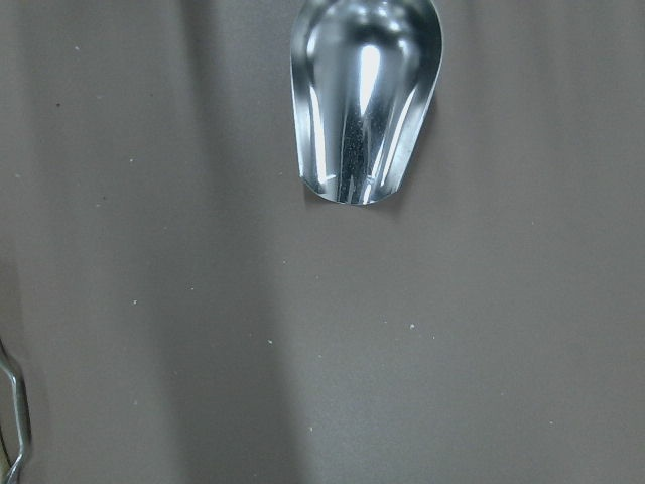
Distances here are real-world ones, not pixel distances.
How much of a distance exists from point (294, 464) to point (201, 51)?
302 mm

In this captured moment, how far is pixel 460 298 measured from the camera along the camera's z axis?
0.328 m

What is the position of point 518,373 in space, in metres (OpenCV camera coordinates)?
(0.137, 0.094, 0.328)

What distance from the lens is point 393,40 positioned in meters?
0.301

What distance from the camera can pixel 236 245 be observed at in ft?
1.094

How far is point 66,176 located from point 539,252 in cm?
34.2

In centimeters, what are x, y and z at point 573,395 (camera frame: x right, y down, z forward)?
(17.6, 10.9, 32.6)

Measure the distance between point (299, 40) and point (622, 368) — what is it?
314 mm

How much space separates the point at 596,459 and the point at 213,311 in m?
0.290

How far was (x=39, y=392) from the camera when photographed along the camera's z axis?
1.111 feet

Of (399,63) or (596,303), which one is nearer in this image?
(399,63)

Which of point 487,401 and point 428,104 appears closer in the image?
point 428,104

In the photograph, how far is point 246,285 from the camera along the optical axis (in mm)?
333

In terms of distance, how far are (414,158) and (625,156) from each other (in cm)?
14.6

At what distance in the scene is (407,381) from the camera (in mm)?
330

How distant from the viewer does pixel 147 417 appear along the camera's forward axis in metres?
0.336

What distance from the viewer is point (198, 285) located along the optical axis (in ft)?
1.097

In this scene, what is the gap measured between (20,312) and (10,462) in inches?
4.35

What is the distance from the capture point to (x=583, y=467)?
1.071ft

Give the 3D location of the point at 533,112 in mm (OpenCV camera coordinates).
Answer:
(146, -89, 325)
